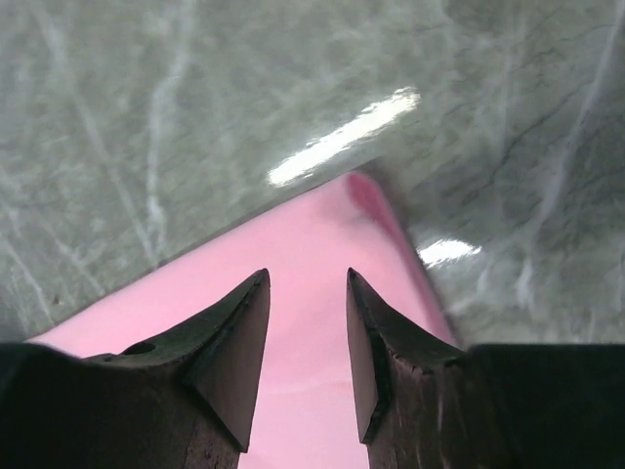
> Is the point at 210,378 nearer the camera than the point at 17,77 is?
Yes.
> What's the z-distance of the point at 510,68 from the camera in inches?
4.9 inches.
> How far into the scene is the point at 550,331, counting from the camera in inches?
6.1 inches.
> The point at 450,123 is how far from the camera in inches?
5.6 inches.
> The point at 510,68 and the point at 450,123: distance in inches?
1.0 inches.
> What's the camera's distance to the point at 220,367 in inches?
3.2 inches.
